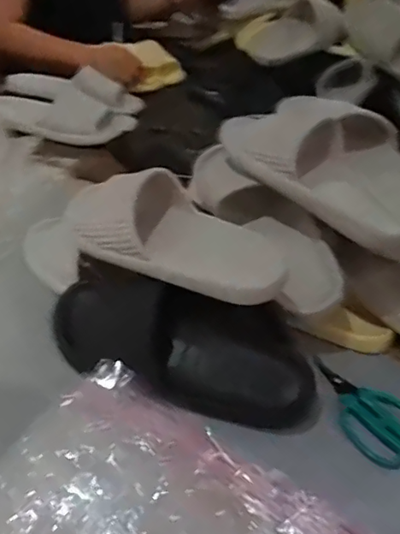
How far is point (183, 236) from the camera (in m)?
0.520
